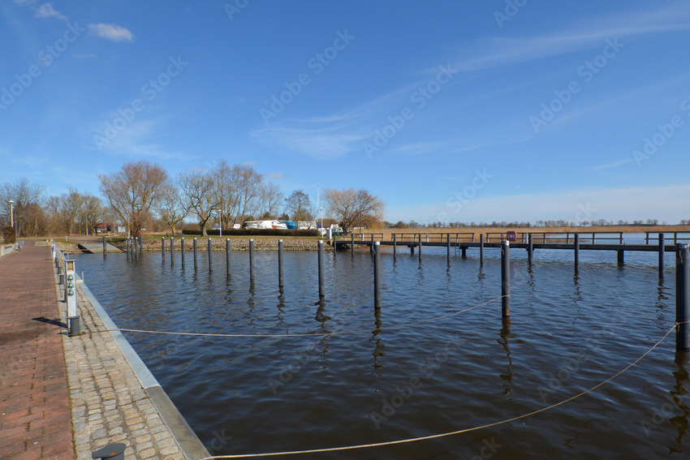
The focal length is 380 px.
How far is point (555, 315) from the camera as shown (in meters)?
11.3

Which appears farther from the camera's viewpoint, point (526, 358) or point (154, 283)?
point (154, 283)

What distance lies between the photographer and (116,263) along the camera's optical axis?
3209 centimetres

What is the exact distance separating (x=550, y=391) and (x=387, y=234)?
58.5 meters

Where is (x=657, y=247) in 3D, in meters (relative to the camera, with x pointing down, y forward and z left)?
(1.07, 21.72, -18.23)

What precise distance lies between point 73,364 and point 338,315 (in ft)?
22.8

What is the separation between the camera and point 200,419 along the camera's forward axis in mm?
5366

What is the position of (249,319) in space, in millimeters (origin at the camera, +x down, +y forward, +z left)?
(2710, 11479, 2869)

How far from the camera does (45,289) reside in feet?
46.1

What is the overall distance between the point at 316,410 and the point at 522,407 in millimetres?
3057

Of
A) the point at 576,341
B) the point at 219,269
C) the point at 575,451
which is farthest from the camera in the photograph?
the point at 219,269

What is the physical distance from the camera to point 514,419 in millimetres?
5210

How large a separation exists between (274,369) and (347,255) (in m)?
33.6

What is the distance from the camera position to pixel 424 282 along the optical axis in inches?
743

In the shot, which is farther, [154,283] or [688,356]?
[154,283]

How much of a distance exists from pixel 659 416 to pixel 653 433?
61cm

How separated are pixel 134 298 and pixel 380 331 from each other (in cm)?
1050

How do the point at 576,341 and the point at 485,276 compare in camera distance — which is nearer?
the point at 576,341

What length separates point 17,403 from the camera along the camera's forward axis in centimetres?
486

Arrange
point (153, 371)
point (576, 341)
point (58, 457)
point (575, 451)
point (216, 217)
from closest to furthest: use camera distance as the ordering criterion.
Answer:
point (58, 457) < point (575, 451) < point (153, 371) < point (576, 341) < point (216, 217)

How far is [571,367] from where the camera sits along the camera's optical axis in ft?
23.2

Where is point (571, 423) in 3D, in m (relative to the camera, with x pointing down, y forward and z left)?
(2.66, 5.06, -3.10)

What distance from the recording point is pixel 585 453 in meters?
4.39
